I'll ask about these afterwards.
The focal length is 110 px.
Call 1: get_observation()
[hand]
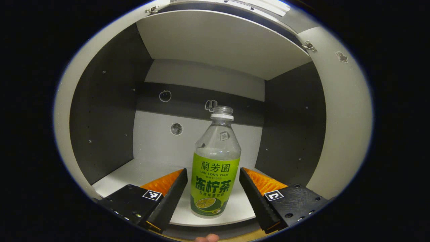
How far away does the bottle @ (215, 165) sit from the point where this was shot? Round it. 10 cm
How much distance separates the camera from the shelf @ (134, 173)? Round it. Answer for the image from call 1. 21 cm
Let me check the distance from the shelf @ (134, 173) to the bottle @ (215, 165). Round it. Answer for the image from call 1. 28 cm
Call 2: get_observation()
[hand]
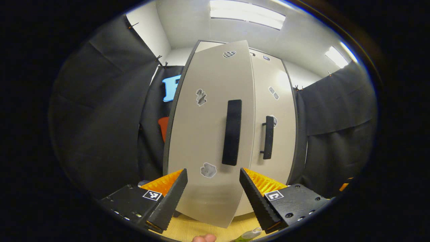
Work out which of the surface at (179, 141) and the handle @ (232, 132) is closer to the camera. The handle @ (232, 132)
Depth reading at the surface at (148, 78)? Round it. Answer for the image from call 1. 29 cm
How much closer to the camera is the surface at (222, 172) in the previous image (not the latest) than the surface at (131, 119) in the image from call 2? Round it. 62 cm
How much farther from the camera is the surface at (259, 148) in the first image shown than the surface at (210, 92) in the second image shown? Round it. 8 cm
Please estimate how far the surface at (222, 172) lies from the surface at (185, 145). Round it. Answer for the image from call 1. 26 cm
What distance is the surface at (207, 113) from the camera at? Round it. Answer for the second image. 31 cm
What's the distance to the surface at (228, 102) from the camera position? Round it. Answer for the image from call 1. 37 cm
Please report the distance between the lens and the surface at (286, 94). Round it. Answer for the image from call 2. 39 cm
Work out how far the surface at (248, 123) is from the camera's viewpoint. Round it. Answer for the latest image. 25 cm
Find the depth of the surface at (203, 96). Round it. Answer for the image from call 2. 33 cm
